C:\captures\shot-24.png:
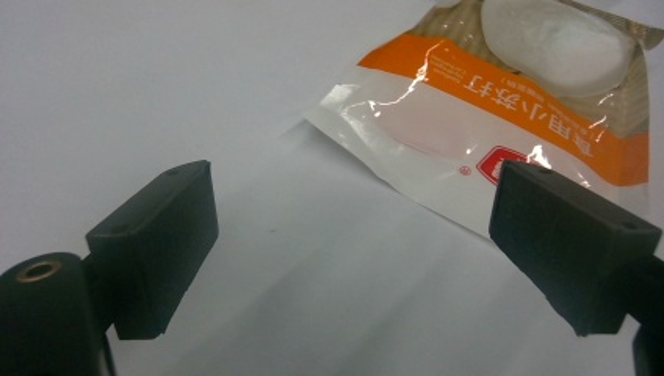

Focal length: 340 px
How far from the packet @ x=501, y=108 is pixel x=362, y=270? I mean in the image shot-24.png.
about 10.8 centimetres

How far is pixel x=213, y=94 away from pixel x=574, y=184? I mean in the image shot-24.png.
about 16.2 centimetres

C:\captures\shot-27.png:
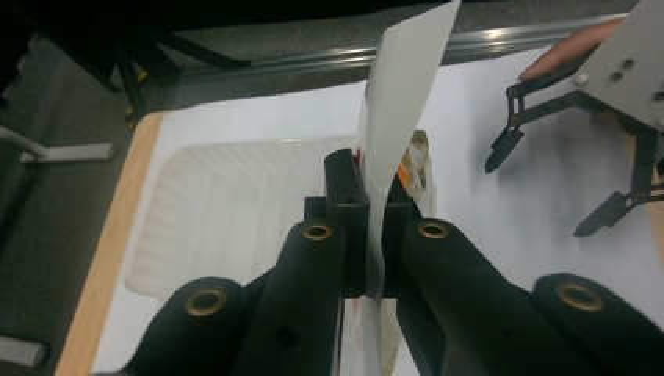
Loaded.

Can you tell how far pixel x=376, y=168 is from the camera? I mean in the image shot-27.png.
about 9.0 centimetres

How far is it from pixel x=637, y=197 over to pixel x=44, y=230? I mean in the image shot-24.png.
about 25.5 centimetres

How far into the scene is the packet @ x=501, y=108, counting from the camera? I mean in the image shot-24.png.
about 16.8 centimetres

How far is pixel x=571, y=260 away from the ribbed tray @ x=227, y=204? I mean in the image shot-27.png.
about 30.7 centimetres

